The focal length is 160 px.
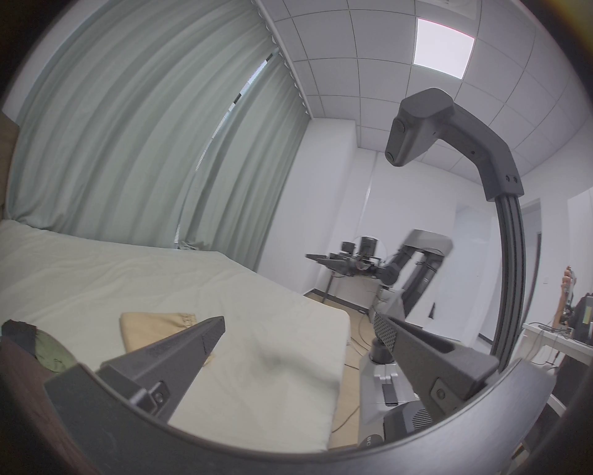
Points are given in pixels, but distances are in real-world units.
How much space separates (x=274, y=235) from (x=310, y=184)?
0.948 meters

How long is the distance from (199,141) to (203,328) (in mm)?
1524

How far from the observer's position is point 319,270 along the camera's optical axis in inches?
107.08

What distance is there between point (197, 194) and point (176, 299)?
1019mm

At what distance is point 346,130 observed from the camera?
2299 mm

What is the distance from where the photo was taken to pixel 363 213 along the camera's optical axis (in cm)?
274.2

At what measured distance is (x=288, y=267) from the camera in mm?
2290

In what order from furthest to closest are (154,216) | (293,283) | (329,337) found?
(293,283) > (154,216) > (329,337)

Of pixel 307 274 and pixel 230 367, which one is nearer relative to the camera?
pixel 230 367

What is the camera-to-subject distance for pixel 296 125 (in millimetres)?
2222

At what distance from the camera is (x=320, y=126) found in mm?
2445

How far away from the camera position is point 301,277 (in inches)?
88.09

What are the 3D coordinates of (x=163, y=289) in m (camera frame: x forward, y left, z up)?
(0.584, 0.609, -0.238)

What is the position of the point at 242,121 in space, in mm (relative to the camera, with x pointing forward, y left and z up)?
(1331, 536, 1162)

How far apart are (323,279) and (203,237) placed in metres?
1.992

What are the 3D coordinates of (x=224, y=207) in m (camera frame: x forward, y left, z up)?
(1.606, 0.765, 0.322)

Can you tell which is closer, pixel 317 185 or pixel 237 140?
pixel 237 140

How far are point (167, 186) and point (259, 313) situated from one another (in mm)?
1145

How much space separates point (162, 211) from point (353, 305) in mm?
2896

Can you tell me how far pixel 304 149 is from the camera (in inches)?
96.11

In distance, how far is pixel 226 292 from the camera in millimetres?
847

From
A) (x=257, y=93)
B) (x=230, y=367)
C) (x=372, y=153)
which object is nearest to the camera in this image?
(x=230, y=367)
